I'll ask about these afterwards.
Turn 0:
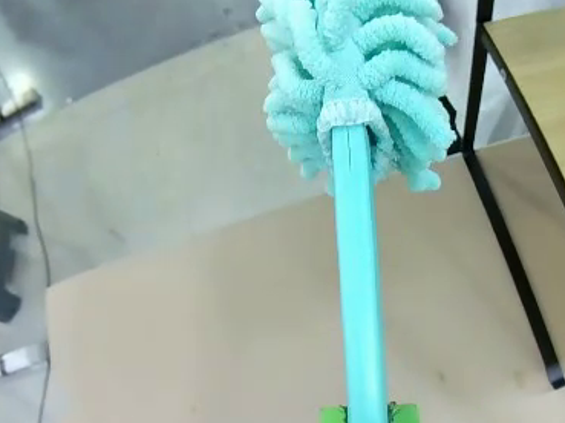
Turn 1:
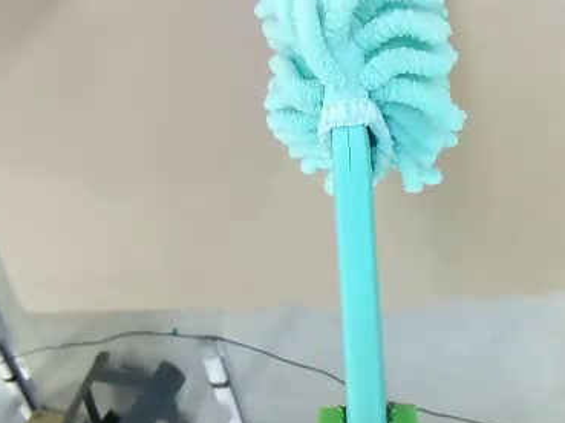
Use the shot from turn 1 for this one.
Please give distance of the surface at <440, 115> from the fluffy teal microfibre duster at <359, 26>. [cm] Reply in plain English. Looks like 3.1cm.
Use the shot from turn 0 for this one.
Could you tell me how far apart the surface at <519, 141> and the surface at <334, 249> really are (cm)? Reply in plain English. Estimated: 18.2cm.
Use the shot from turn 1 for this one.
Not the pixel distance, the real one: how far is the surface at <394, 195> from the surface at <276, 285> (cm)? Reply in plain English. It's about 13.4cm.
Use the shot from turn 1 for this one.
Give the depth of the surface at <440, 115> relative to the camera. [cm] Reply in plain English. Approximately 14.0cm.
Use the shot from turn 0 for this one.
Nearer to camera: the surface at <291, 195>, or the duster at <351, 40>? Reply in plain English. The duster at <351, 40> is nearer the lens.
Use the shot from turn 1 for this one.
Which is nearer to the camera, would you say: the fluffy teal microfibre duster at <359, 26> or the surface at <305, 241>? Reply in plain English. That would be the fluffy teal microfibre duster at <359, 26>.
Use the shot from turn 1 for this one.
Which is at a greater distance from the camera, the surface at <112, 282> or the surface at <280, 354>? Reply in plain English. It would be the surface at <280, 354>.
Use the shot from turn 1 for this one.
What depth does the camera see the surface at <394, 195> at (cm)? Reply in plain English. Its depth is about 42.8cm.
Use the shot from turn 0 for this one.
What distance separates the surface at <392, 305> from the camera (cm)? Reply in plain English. That's 40.8cm.
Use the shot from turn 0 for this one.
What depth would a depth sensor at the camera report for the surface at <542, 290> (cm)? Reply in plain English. I'd estimate 38.5cm.
